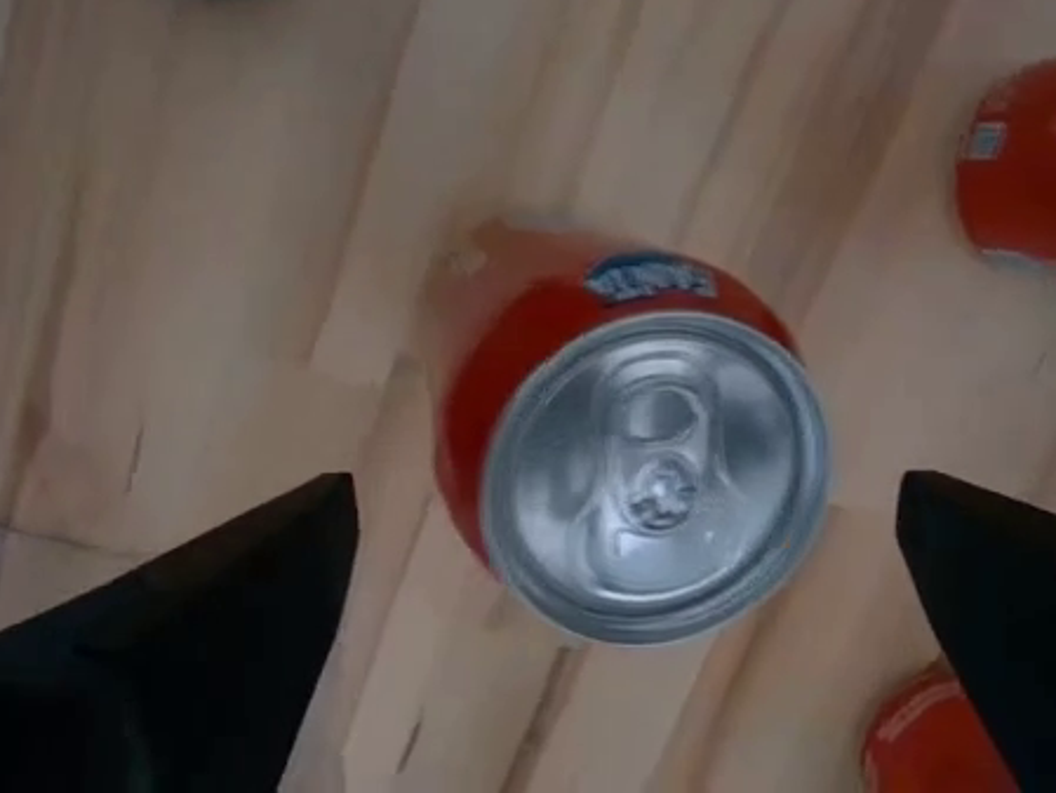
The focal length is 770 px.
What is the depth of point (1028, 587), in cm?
8.0
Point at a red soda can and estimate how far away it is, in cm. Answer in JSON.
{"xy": [631, 436], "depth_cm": 11.0}
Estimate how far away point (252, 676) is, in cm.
7.7
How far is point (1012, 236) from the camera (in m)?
0.22
